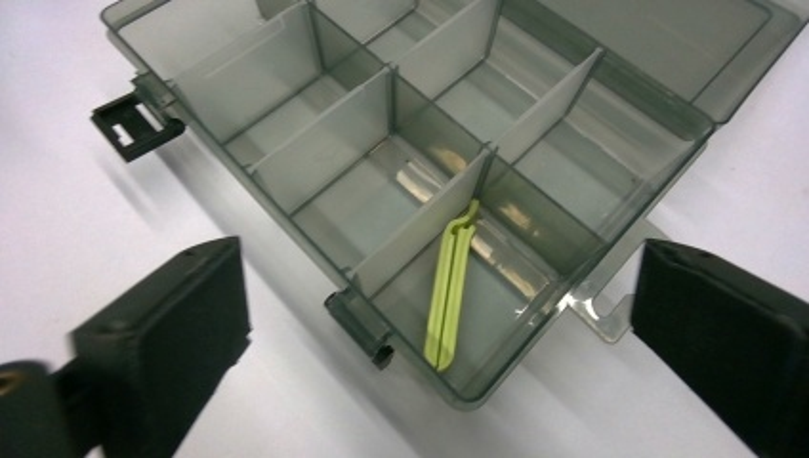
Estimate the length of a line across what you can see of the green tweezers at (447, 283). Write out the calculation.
Real size ~ 1.2 cm
Opposite edges: (433, 281), (465, 286)
Apparent size = sqrt((465 - 433)**2 + (286 - 281)**2) = 32 px
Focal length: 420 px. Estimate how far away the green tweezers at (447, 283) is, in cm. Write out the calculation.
Depth = focal length * real size / apparent size = 420 * 1.2 / 32 = 15.8 cm
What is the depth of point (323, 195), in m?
0.174
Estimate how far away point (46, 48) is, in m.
0.207
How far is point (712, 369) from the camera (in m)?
0.073
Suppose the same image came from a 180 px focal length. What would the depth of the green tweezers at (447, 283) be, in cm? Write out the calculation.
Depth = focal length * real size / apparent size = 180 * 1.2 / 32 = 6.8 cm
